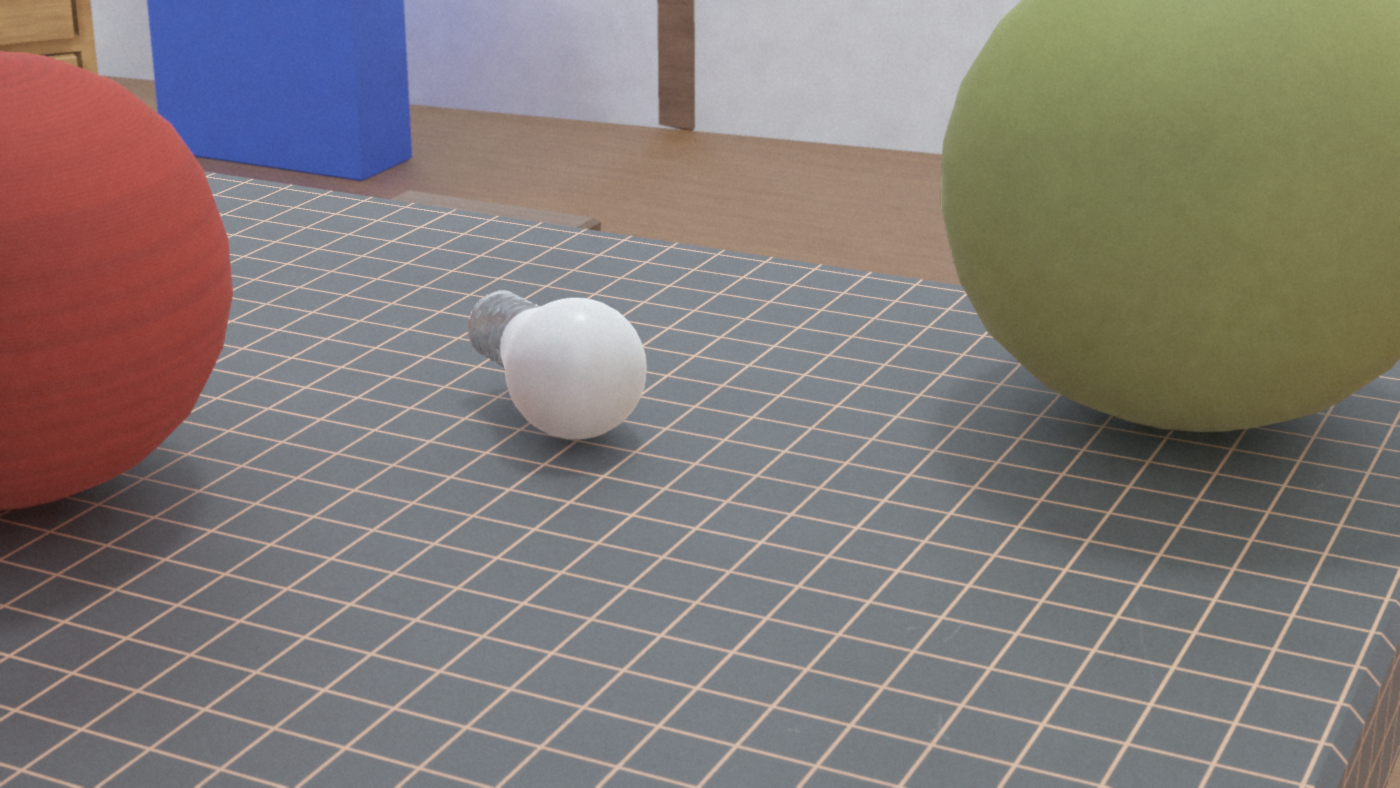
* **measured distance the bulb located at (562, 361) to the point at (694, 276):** 92 mm
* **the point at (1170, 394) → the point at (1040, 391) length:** 44 mm
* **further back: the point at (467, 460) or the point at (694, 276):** the point at (694, 276)
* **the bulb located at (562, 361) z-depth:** 345 mm
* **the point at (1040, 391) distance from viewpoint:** 376 mm
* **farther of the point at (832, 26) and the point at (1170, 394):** the point at (832, 26)
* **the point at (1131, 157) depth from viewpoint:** 319 mm
